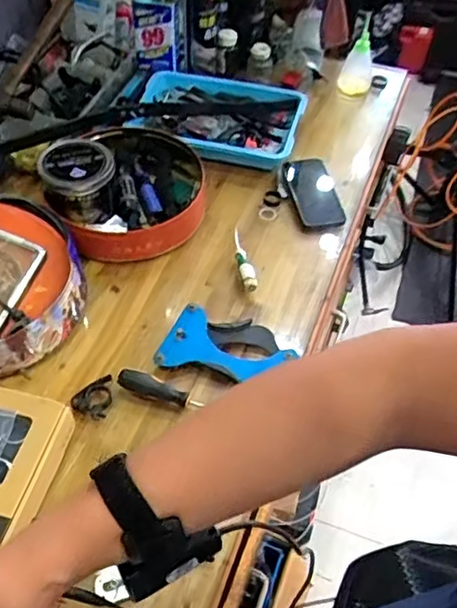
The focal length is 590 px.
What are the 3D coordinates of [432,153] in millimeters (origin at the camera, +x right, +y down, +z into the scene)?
(779, -572, 2398)

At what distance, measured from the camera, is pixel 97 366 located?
0.867m

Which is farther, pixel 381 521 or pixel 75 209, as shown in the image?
pixel 381 521

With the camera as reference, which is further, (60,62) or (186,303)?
(60,62)

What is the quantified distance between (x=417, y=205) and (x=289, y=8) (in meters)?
1.510

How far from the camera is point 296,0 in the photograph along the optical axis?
129.4 cm

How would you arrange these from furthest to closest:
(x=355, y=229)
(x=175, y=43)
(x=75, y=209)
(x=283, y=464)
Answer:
(x=175, y=43) → (x=355, y=229) → (x=75, y=209) → (x=283, y=464)

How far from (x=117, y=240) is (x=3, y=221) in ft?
0.579

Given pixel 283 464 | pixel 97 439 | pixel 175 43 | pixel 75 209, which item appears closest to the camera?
pixel 283 464

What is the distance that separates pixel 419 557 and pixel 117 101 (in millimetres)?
982

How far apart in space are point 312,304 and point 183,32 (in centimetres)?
61.2

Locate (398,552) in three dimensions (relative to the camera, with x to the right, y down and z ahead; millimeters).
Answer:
(138, 203, 472)

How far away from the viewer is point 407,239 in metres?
2.252

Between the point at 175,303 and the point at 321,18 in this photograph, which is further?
the point at 321,18

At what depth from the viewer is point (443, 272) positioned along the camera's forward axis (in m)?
2.268

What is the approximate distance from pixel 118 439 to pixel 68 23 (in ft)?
2.980

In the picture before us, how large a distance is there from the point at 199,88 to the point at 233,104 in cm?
7.7

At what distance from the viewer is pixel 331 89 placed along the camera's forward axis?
140.7cm

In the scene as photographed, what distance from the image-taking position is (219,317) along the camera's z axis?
37.16 inches

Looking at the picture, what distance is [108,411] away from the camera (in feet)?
2.616

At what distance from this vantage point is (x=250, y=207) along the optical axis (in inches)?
43.60

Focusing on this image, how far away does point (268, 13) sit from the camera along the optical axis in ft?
4.344

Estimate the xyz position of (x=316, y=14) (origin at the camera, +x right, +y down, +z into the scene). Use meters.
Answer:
(0.182, -0.606, 1.331)
